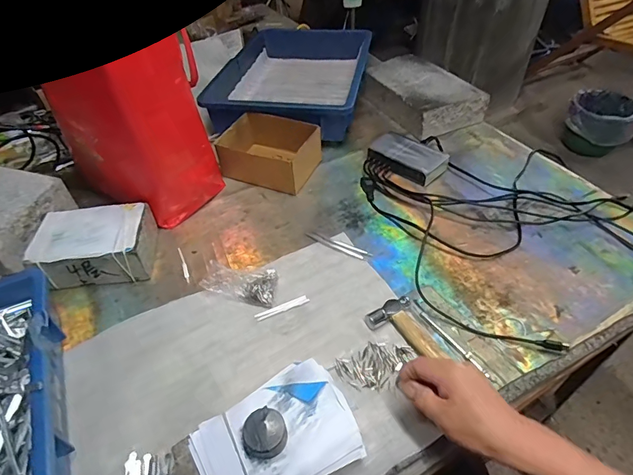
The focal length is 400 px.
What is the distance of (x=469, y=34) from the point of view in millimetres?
1425

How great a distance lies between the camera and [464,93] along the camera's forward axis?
30.28 inches

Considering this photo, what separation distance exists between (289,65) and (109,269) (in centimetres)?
66.0

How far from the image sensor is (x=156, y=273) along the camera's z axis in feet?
1.87

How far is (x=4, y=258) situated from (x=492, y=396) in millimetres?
605

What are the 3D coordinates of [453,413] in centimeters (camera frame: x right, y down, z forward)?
(11.3, 14.5, 33.2)

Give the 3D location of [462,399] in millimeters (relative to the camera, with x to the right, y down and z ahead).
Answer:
(120, 134, 332)

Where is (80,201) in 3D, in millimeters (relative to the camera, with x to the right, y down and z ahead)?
(-395, -61, 674)

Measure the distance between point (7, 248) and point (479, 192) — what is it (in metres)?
0.69

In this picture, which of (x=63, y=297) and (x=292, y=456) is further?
(x=63, y=297)

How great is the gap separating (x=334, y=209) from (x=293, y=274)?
0.465 feet

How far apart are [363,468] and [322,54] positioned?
90.6 centimetres

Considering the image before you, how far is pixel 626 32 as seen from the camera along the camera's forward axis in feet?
4.93

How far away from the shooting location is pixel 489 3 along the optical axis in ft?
4.40

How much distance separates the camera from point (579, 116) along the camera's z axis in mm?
1437

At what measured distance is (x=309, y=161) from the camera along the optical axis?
663 millimetres

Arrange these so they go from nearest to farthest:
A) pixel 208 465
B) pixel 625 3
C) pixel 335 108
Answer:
1. pixel 208 465
2. pixel 335 108
3. pixel 625 3

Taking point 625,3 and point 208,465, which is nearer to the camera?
point 208,465

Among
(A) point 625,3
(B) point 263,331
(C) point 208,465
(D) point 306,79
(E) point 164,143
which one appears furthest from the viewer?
(A) point 625,3

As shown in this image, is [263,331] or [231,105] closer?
[263,331]

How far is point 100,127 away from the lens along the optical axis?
20.45 inches

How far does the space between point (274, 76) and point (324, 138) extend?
292 mm

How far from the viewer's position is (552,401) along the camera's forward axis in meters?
0.84
